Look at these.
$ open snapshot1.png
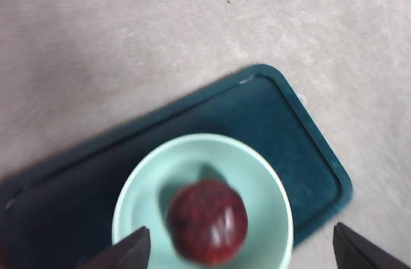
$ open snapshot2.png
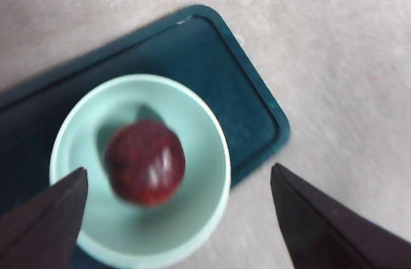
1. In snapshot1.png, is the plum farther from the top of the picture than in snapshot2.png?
yes
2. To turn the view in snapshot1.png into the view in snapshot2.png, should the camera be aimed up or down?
down
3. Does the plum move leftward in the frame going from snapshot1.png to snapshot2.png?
yes
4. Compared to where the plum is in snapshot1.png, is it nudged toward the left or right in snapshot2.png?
left
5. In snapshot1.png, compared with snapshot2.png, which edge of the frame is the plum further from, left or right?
left
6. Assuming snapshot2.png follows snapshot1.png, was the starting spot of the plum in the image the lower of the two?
yes
